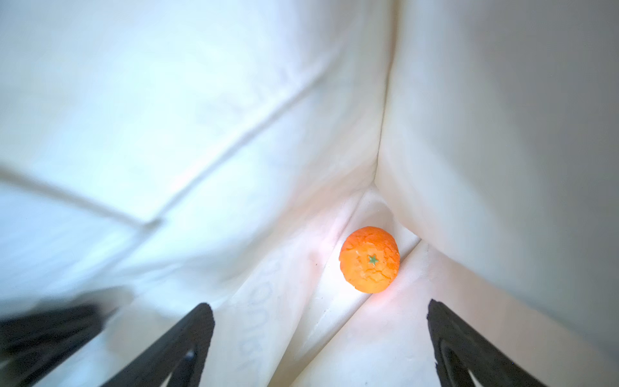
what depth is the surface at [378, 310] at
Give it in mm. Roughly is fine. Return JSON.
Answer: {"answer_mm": 249}
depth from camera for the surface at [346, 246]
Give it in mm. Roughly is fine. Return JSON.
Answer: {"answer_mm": 239}
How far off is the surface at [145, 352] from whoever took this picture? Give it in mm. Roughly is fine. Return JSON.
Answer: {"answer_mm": 65}
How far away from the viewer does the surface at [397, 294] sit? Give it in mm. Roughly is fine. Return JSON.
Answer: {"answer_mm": 251}
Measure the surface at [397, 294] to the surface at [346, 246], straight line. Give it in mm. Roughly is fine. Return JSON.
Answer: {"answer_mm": 81}
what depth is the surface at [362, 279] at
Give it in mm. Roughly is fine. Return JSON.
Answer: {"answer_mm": 224}
